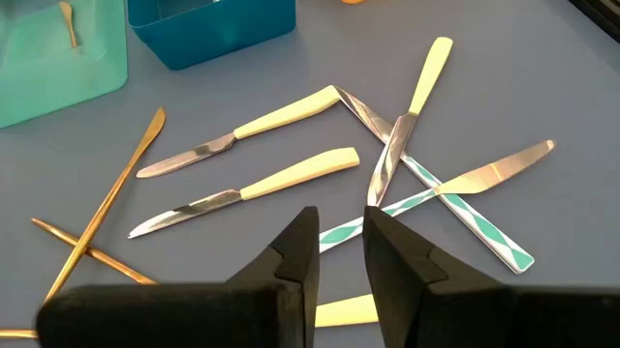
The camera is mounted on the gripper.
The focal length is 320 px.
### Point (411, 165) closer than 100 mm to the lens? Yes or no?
no

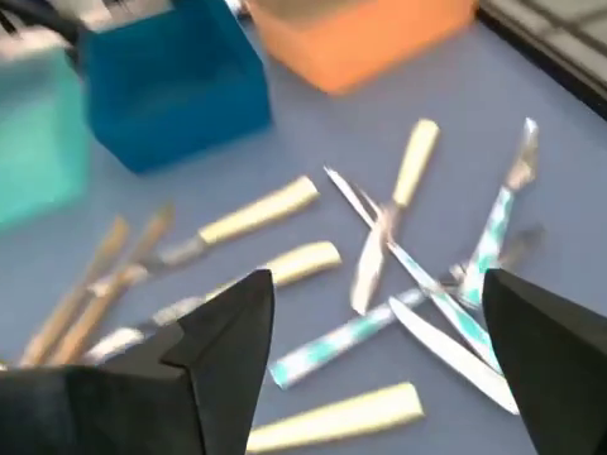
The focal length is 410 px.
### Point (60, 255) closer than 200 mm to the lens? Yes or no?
no

